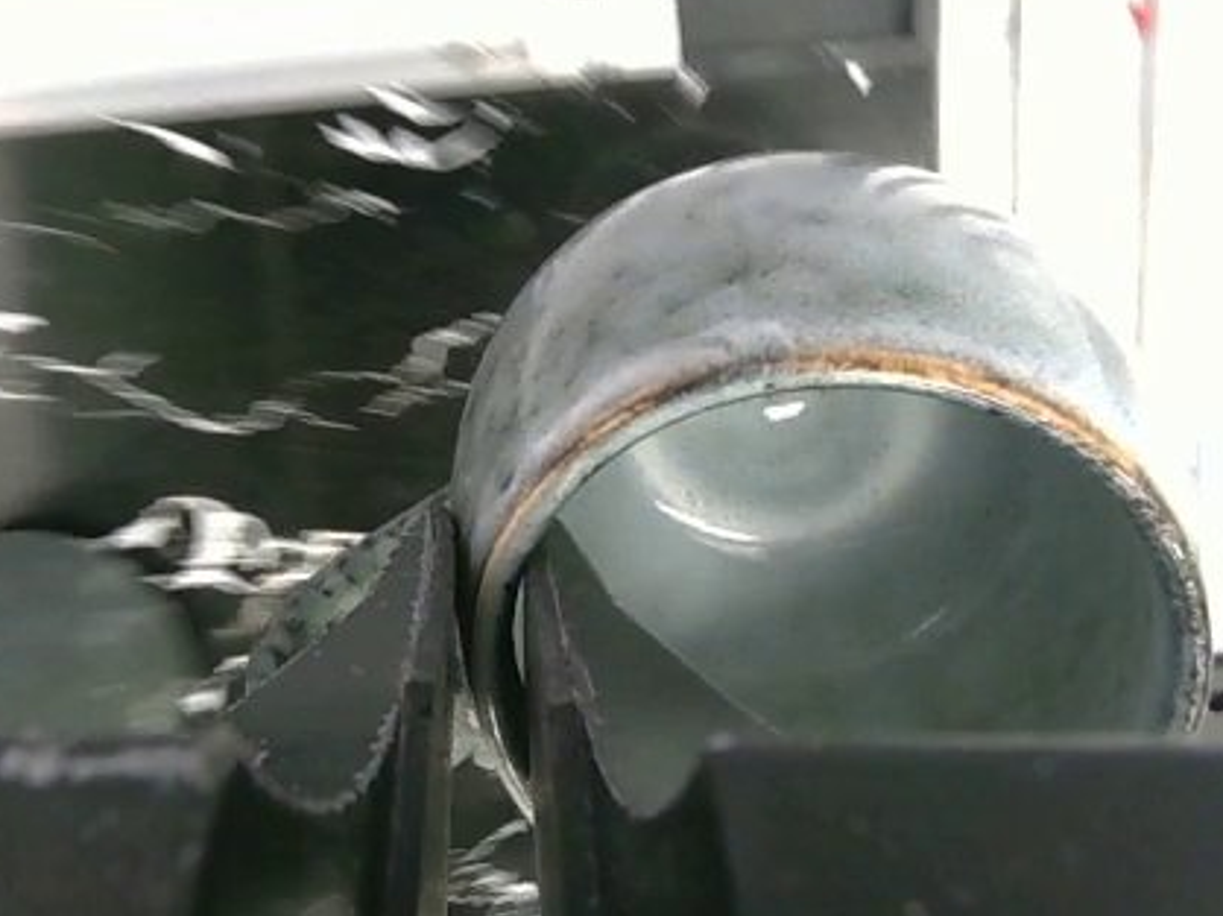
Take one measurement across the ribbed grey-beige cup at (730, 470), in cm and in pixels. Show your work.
Physical size ≈ 7.4 cm
Edges: (454, 503), (1137, 423)
Size in pixels = √((1137 - 454)² + (503 - 423)²) = 688 px
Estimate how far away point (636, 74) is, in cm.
27.1
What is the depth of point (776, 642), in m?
0.18
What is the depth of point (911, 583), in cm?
17.7
